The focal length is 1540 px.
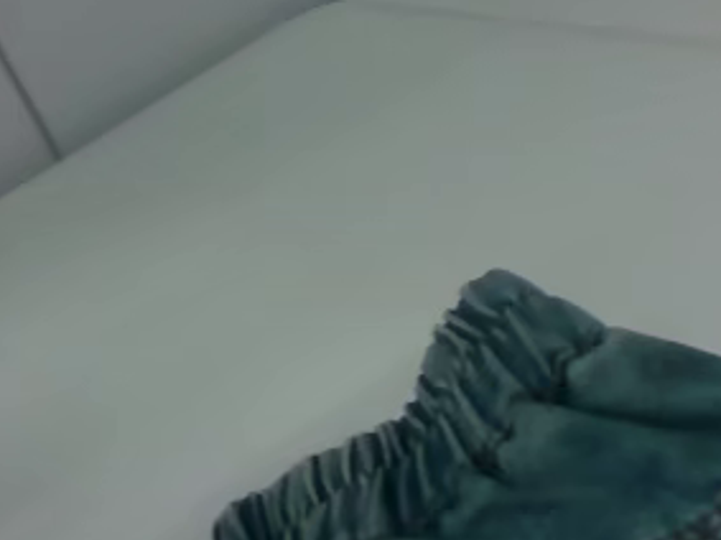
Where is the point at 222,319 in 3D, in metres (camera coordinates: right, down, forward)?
(-0.058, 0.021, 0.647)

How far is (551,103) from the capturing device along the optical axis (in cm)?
69.9

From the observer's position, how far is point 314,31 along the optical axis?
0.921m

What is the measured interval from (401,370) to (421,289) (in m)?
0.056

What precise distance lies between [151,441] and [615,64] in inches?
10.94

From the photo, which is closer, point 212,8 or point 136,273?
point 136,273

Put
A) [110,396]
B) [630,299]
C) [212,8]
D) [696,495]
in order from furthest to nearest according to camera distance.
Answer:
[212,8]
[110,396]
[630,299]
[696,495]

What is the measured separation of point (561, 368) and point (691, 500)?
73mm

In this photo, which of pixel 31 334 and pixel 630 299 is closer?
pixel 630 299

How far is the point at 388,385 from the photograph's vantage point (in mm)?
549

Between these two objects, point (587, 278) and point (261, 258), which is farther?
point (261, 258)

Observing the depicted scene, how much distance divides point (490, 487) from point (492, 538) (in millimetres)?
24

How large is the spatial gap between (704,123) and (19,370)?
0.315 m

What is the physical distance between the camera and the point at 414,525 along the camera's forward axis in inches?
17.93

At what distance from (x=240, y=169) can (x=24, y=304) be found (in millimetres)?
129

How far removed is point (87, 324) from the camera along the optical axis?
69.8cm

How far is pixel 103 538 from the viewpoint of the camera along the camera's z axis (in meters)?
0.539

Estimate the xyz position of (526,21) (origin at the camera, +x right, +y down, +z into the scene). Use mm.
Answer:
(84, -126, 795)

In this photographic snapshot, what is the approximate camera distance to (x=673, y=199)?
58.1 centimetres

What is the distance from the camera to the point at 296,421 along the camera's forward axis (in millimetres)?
554

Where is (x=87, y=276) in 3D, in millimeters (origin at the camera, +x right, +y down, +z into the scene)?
(-133, 3, 747)

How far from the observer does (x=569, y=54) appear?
73.6 centimetres

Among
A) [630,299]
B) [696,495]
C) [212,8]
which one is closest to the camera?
[696,495]
